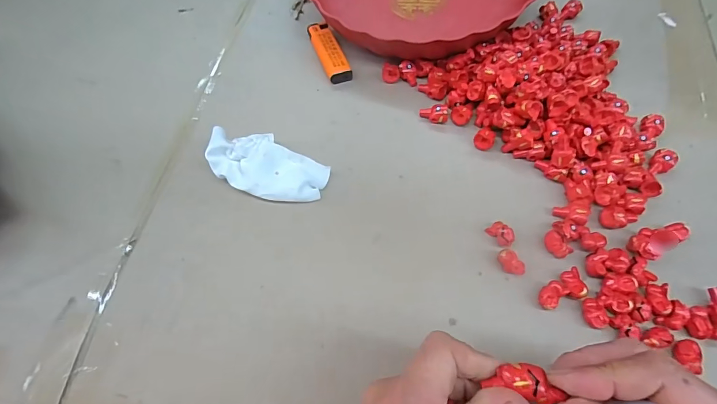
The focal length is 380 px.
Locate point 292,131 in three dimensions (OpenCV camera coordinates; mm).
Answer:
(-60, -64, 346)

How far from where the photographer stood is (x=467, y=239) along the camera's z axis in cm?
29.7

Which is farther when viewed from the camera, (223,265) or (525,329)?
(223,265)

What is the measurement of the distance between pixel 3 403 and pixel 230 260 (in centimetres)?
17.7

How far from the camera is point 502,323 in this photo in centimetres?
26.8

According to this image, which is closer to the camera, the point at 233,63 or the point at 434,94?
the point at 434,94

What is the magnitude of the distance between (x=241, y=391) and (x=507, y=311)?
7.66 inches

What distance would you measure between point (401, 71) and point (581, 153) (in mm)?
176

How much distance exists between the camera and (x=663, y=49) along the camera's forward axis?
15.18 inches

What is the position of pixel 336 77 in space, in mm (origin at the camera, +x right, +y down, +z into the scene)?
(-21, -121, 367)

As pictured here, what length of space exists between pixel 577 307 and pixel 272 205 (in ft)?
0.792

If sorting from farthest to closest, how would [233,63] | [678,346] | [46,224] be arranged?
[233,63], [46,224], [678,346]

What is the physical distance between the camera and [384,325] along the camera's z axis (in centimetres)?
27.0

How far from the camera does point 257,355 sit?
0.267 m

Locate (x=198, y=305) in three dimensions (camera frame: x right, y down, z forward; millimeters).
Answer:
(-119, 77, 280)

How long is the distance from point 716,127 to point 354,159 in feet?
1.067

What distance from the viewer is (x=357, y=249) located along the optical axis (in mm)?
296

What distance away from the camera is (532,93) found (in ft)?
1.035

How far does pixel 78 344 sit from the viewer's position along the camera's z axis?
0.899 ft

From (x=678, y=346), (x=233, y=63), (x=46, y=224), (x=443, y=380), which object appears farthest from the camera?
(x=233, y=63)

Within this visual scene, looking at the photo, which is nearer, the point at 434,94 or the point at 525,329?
the point at 525,329

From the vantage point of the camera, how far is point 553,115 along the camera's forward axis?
1.035 ft

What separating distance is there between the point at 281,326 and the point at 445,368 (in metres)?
0.132
